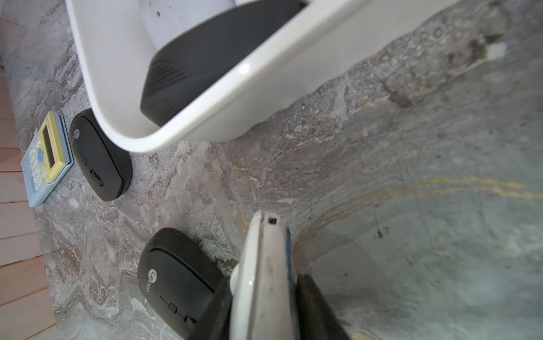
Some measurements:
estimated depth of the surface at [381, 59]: 93 mm.
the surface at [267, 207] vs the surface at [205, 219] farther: The surface at [205, 219].
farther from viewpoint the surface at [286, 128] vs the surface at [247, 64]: The surface at [286, 128].
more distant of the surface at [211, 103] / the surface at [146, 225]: The surface at [146, 225].
